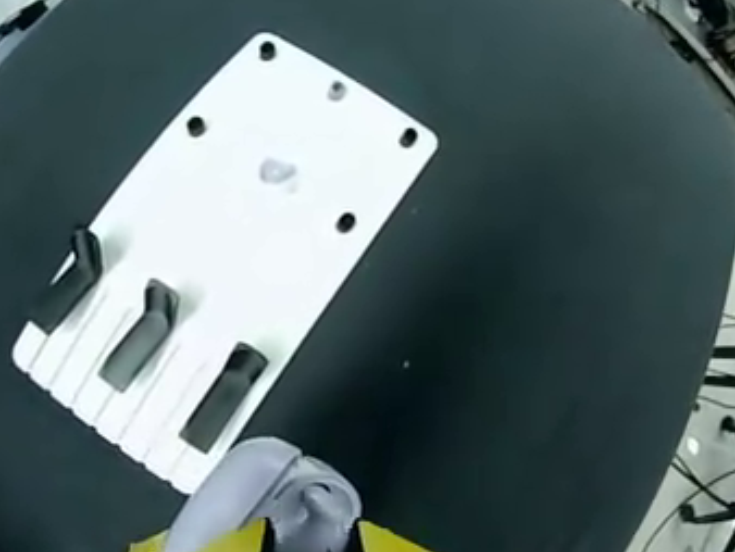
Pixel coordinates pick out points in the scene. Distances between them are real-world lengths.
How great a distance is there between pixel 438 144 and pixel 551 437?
237 mm

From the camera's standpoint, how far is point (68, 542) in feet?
0.75

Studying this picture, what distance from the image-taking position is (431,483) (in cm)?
29.2

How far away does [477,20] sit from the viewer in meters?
0.37

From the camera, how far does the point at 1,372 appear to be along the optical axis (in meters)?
0.24

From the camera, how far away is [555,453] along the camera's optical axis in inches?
12.54

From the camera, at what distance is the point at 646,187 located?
0.39m

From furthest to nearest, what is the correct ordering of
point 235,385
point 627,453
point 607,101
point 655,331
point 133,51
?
1. point 607,101
2. point 655,331
3. point 627,453
4. point 133,51
5. point 235,385

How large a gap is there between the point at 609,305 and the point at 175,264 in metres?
0.34

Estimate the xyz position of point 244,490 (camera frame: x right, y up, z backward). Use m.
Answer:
(-0.027, -0.047, -0.091)

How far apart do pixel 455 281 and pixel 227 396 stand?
6.78 inches

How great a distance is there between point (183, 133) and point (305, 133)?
0.08m

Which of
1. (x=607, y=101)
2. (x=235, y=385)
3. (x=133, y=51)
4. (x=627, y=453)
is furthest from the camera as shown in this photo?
(x=607, y=101)

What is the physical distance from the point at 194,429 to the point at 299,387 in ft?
0.24

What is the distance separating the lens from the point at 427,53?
1.141 ft

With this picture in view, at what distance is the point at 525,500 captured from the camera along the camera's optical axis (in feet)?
1.01

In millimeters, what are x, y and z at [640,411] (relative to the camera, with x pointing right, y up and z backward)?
(247, -109, -345)

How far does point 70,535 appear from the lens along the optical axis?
0.23 meters

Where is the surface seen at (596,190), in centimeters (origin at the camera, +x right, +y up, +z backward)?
(20.2, 8.1, -36.6)

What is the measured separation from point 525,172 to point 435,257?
111 millimetres

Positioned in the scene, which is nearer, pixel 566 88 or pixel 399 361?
pixel 399 361
